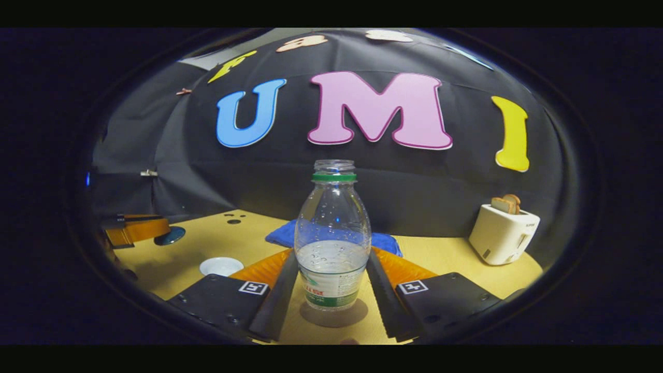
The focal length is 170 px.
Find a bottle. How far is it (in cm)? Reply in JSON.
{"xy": [332, 228], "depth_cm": 11.3}
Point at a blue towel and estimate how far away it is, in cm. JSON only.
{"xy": [282, 237], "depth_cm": 49.8}
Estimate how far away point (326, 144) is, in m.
0.53
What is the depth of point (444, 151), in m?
0.42
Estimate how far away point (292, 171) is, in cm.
59.4
